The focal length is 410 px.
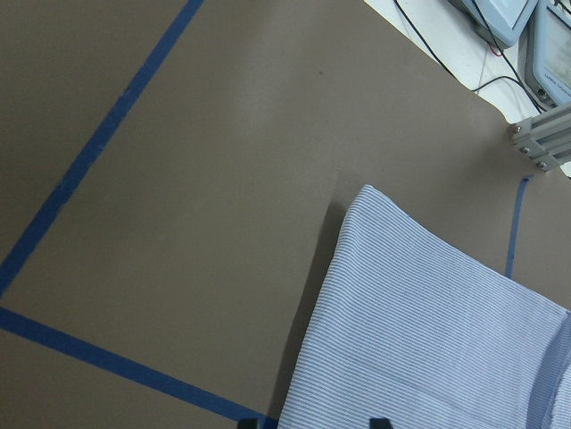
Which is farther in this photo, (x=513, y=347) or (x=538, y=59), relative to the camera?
(x=538, y=59)

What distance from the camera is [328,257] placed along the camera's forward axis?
33.3cm

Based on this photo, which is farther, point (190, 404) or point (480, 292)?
point (480, 292)

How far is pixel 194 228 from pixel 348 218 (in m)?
0.125

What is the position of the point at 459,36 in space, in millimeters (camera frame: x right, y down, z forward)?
(284, -296, 679)

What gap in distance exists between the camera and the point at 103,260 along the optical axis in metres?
0.253

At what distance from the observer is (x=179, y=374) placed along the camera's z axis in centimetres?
25.9

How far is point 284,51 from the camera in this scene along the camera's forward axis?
36.1cm

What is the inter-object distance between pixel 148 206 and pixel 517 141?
1.392 feet

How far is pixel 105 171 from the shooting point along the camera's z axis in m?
0.266

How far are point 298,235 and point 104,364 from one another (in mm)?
159

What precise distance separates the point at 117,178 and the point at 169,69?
0.307 ft

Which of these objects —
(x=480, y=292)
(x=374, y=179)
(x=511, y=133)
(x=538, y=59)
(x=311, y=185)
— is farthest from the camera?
(x=538, y=59)

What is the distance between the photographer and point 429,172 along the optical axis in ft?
1.356

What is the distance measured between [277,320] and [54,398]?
14.2 centimetres

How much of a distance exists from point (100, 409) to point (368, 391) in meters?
0.185

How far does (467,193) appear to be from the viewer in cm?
43.2

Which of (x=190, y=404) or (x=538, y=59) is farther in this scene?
(x=538, y=59)

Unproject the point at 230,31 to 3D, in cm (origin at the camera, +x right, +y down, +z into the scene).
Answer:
(-4.5, -15.1, 33.9)

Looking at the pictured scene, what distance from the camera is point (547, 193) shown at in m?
0.504

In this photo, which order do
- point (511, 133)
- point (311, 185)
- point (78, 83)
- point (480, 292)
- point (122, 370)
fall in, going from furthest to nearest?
point (511, 133) → point (480, 292) → point (311, 185) → point (78, 83) → point (122, 370)

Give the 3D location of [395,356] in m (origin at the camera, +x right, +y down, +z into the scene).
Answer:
(0.088, 0.111, 0.332)

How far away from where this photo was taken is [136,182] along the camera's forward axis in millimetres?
274
